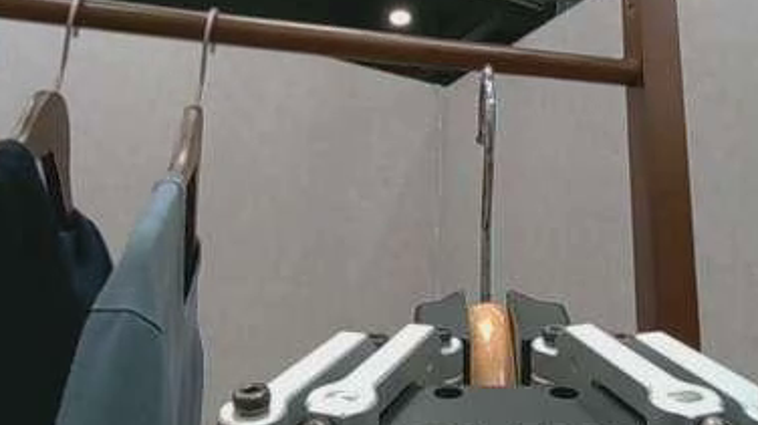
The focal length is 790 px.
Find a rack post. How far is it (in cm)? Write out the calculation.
Pixel: (656, 105)
Opposite edges: (629, 135), (686, 131)
Apparent span = √((686 − 629)² + (135 − 131)²) = 57 px
Real span ≈ 4.5 cm
Depth = focal length × real span / apparent span = 790 × 4.5 / 57 = 62.4 cm
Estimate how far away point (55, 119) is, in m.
0.570
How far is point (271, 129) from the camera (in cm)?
242.3
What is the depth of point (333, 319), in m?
2.308
